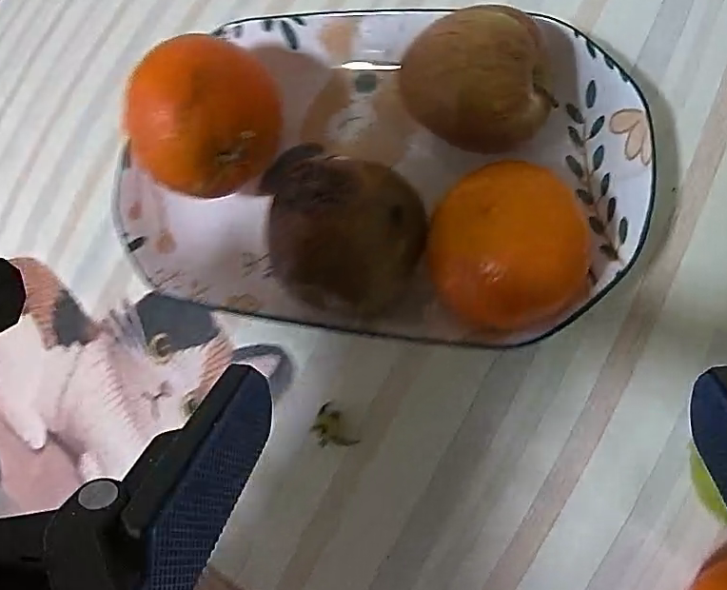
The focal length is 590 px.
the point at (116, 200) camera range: 12.0 inches
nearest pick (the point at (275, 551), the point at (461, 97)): the point at (461, 97)
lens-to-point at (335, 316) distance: 9.5 inches
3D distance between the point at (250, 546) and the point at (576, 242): 8.5 inches
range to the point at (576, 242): 8.0 inches
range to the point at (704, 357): 8.8 inches
